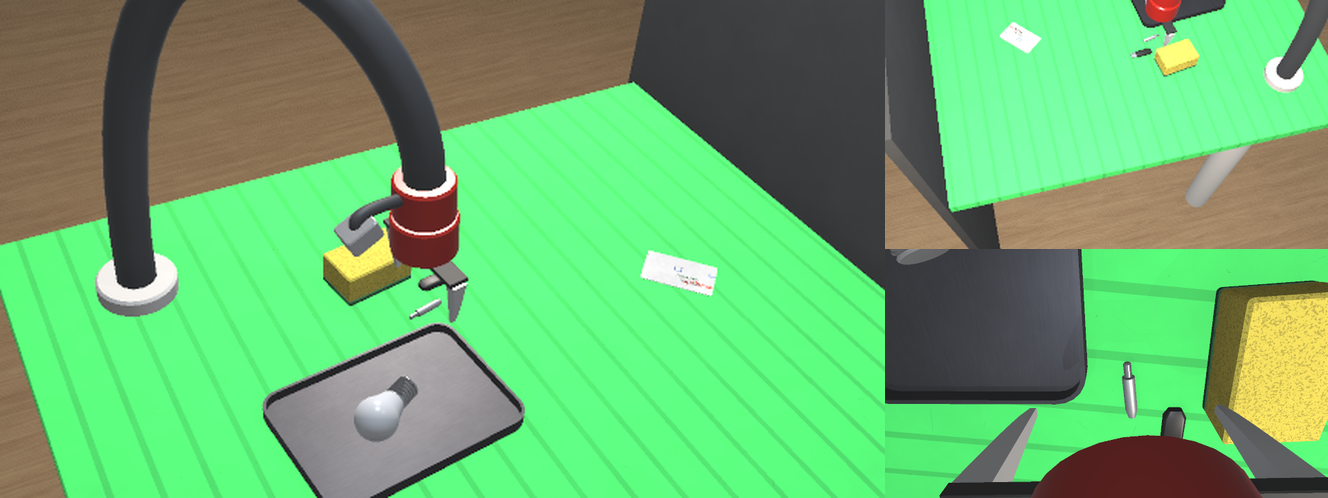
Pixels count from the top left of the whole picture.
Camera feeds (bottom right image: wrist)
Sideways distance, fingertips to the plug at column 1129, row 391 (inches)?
0.2 inches to the right.
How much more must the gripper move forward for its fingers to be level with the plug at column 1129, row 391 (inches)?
1.1 inches.
